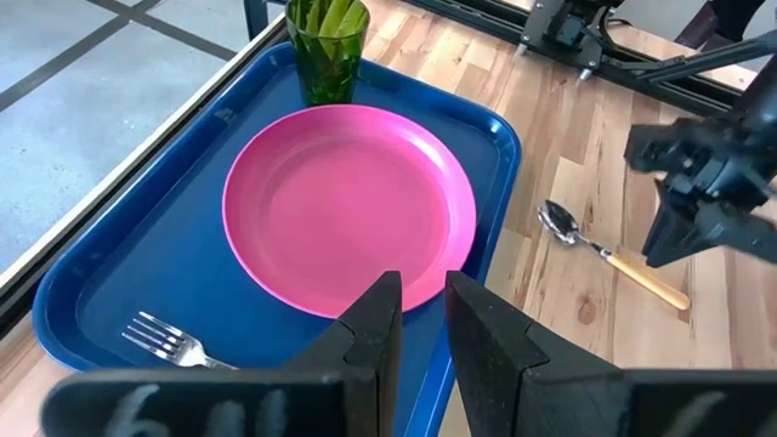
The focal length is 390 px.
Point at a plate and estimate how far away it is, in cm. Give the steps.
Pixel: (349, 202)
Endpoints: (224, 222), (473, 197)
Span in the image = √((473 − 224)² + (222 − 197)²) = 250 px
True span ≈ 24.9 cm
Distance from the camera = focal length × true span ÷ span in the image = 390 × 24.9 ÷ 250 = 38.8 cm
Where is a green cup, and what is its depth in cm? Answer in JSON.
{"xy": [328, 23], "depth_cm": 45.0}
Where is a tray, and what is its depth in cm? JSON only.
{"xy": [149, 261], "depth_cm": 36.8}
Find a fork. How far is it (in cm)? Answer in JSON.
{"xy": [149, 333], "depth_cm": 33.7}
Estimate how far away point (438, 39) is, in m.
0.613
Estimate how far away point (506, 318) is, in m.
0.077
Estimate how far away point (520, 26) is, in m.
0.641
